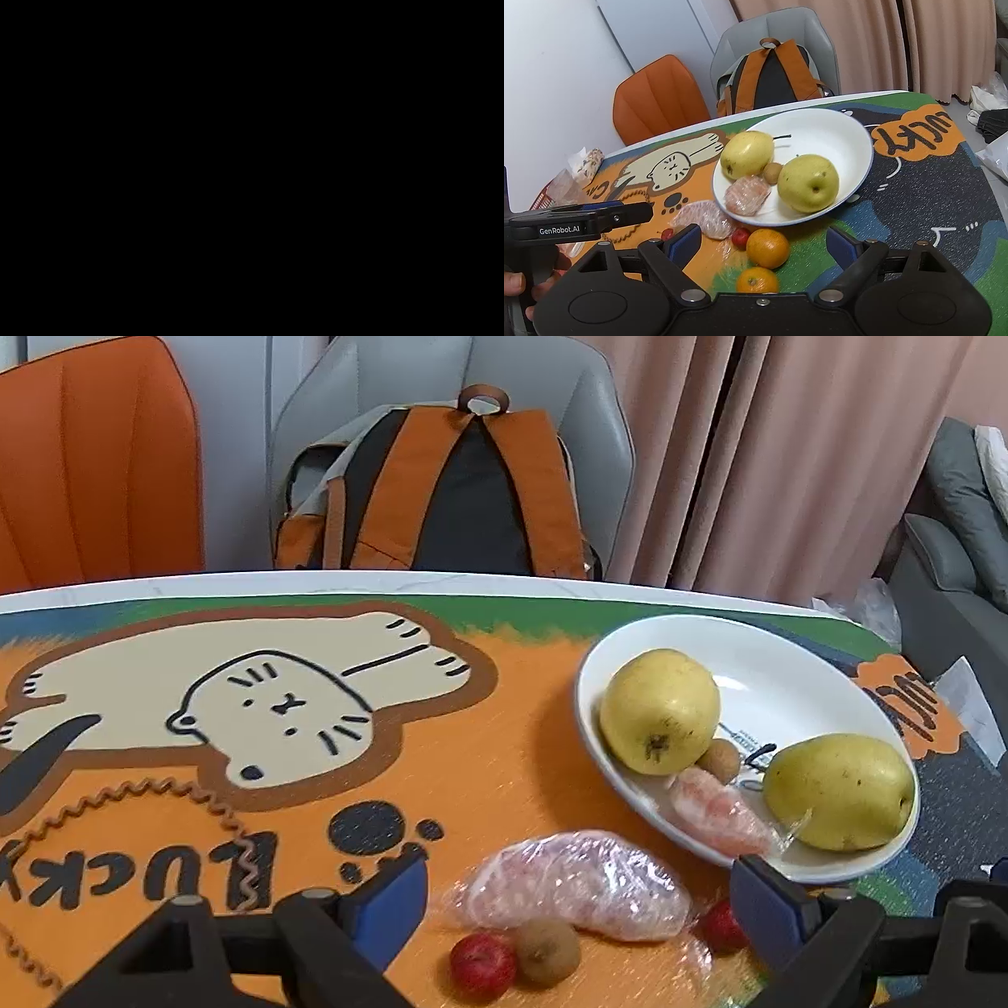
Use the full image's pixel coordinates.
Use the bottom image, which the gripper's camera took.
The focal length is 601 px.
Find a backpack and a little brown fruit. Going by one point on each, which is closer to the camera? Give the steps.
Backpack: pixel (457, 499), depth ≈ 63.1 cm
Little brown fruit: pixel (547, 950), depth ≈ 21.7 cm
Compare the depths: 21.7 < 63.1
Answer: little brown fruit
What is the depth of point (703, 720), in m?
0.282
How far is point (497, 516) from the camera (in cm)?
64.2
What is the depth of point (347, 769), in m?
0.290
